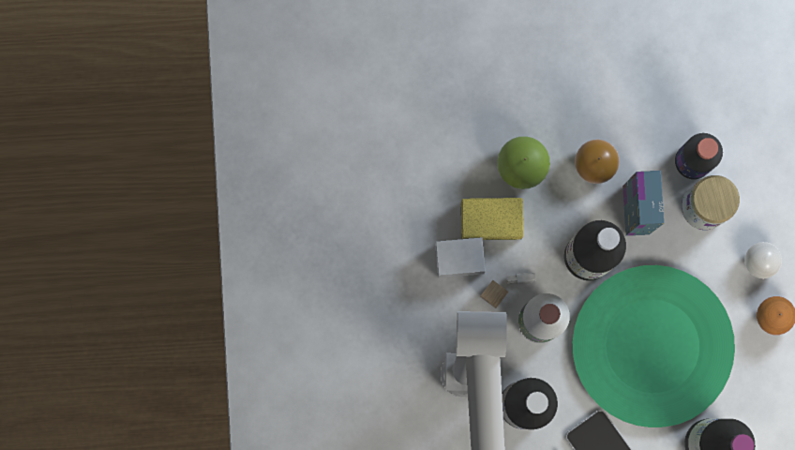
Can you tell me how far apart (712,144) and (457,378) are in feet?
1.71

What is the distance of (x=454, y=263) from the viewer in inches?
117.93

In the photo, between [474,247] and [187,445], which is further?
[187,445]

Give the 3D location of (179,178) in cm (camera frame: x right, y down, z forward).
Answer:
(-43.5, -9.3, 387.8)

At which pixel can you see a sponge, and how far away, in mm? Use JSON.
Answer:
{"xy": [492, 218], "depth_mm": 3013}

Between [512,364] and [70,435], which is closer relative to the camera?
[512,364]

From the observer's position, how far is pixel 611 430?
118.49 inches

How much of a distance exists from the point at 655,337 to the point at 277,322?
1.939 ft

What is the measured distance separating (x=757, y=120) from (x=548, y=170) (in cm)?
34.6

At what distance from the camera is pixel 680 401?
301.2 centimetres

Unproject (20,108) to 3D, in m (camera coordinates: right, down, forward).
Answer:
(-0.756, -0.234, 3.893)

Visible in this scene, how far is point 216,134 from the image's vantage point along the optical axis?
3065mm

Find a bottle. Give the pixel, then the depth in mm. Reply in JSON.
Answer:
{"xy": [594, 250], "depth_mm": 2813}

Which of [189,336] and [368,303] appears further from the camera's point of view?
[189,336]

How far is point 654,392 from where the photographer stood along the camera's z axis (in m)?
3.02

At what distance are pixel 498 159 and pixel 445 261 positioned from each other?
0.18m

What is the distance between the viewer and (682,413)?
3.01 m

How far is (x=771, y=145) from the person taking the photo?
306.3 centimetres

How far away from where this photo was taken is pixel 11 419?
383.0cm
